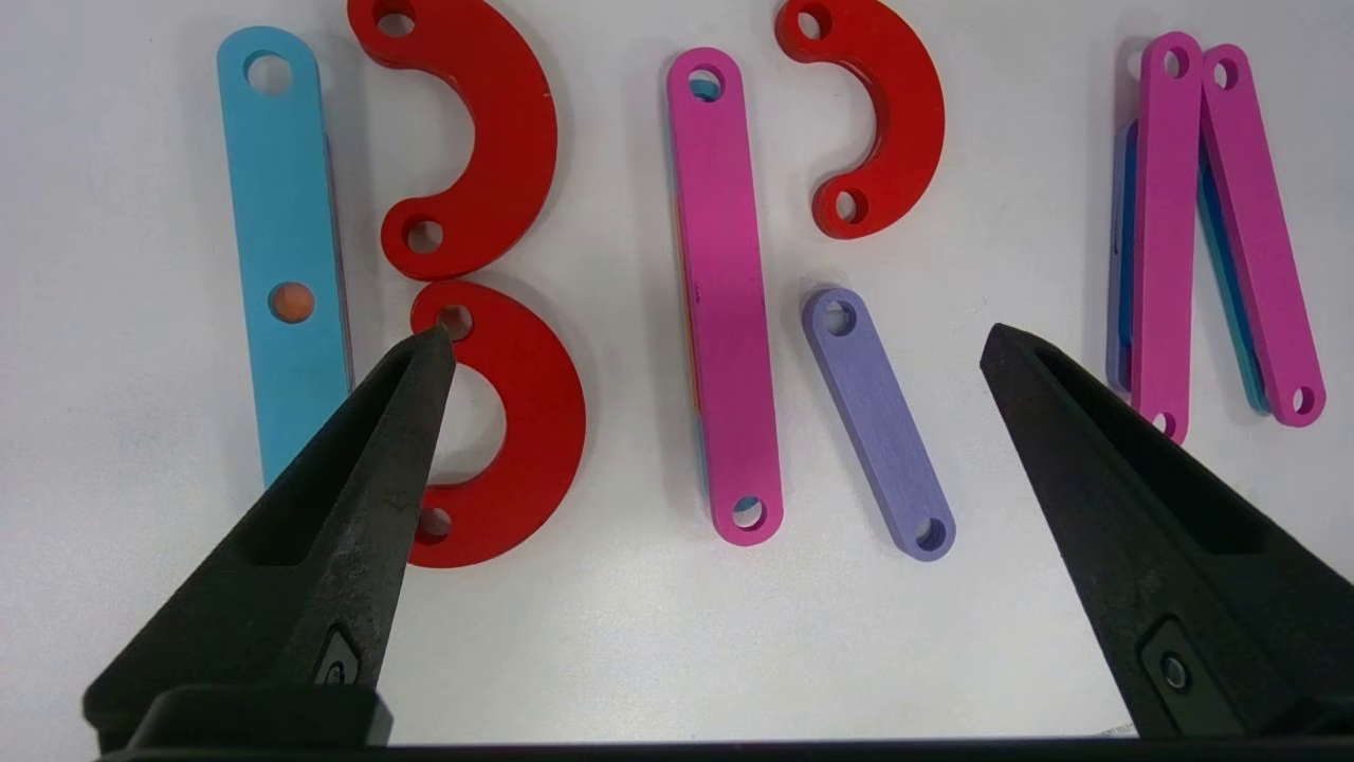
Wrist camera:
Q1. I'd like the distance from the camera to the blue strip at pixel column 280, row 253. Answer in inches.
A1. Around 6.0 in.

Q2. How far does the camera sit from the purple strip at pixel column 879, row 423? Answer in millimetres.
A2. 197 mm.

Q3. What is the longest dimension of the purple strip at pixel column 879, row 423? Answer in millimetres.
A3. I'd say 88 mm.

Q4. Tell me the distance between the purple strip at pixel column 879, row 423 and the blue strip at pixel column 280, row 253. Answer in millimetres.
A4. I'd say 160 mm.

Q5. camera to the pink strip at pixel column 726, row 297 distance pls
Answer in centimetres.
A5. Approximately 18.3 cm.

